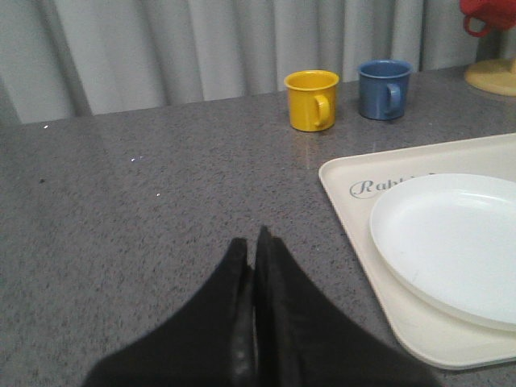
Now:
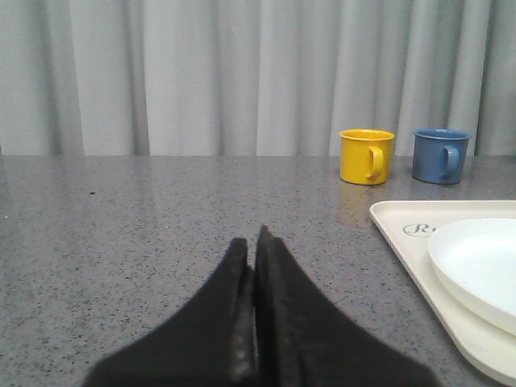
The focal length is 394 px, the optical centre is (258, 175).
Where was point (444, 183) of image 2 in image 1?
[389, 119]
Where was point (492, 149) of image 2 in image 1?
[435, 61]
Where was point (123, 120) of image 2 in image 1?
[54, 82]
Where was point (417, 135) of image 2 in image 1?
[361, 73]
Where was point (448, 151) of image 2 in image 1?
[391, 90]
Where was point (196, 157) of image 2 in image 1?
[142, 111]
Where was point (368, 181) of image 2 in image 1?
[316, 128]
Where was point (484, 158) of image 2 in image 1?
[428, 74]
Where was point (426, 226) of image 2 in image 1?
[371, 182]
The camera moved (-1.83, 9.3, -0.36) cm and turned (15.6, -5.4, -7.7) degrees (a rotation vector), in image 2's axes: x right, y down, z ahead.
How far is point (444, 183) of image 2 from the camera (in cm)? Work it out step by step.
Same point in image 1: (389, 119)
Lens distortion: small
Corrected for the turn = (389, 119) rotated by (-15.6, 5.4, 7.7) degrees = (432, 248)
Shift in y = 248 - 183 = 65 px
Pixels from centre = 248 - 175 = 73 px
Depth = (focal length · move down - pixels from centre · move ahead) / shift = (394 · 9.3 - 73 · (-0.36)) / 65 = (3664.2 - (-26.28)) / 65 = 3690.48 / 65 = 56.8 cm
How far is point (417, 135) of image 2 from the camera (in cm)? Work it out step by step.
Same point in image 1: (361, 73)
Lens distortion: small
Corrected for the turn = (361, 73) rotated by (-15.6, 5.4, 7.7) degrees = (404, 198)
Shift in y = 198 - 135 = 63 px
Pixels from centre = 198 - 175 = 23 px
Depth = (focal length · move down - pixels from centre · move ahead) / shift = (394 · 9.3 - 23 · (-0.36)) / 63 = (3664.2 - (-8.28)) / 63 = 3672.48 / 63 = 58.3 cm
